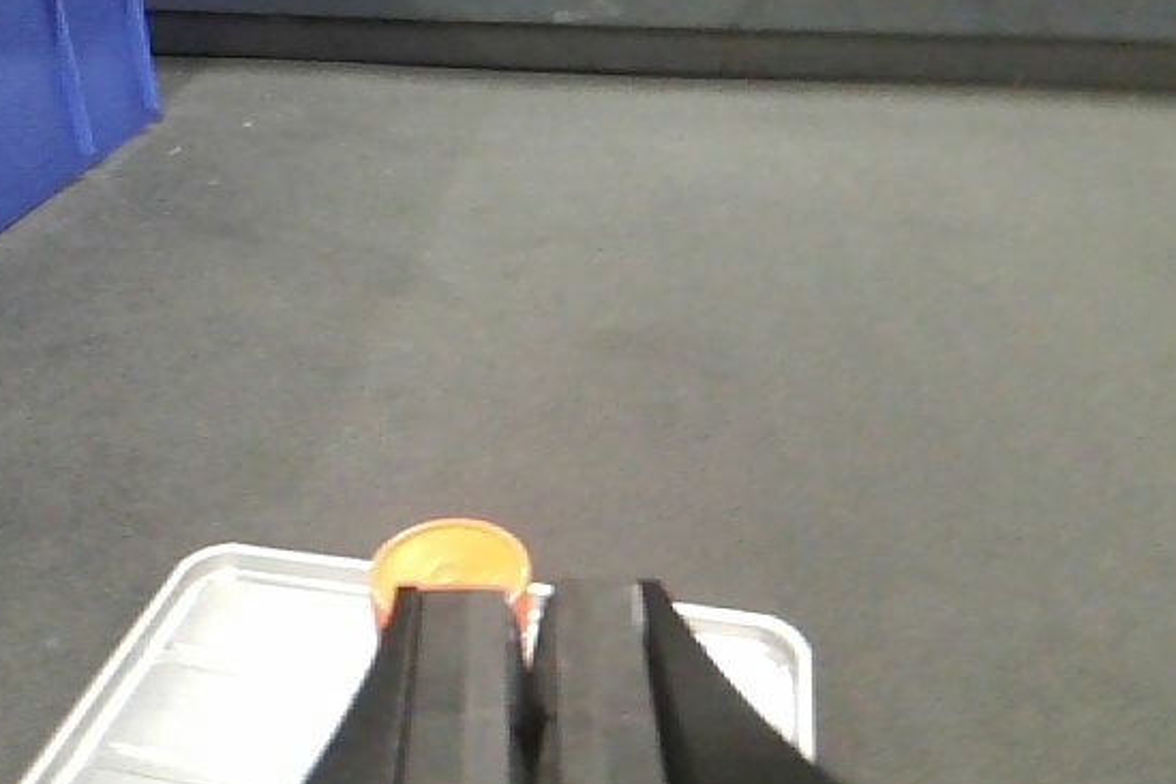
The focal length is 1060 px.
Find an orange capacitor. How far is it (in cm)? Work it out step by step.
Pixel: (450, 555)
Edge pixels: (369, 577), (530, 557)
Span in pixels = sqrt((530 - 369)**2 + (577 - 557)**2) = 162 px
Real span ~ 4.6 cm
Depth = focal length * real span / span in pixels = 1060 * 4.6 / 162 = 30.1 cm
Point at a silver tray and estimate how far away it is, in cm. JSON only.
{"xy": [153, 765], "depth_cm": 34.5}
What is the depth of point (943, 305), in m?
0.588
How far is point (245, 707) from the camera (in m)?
0.364
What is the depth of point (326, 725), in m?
0.357
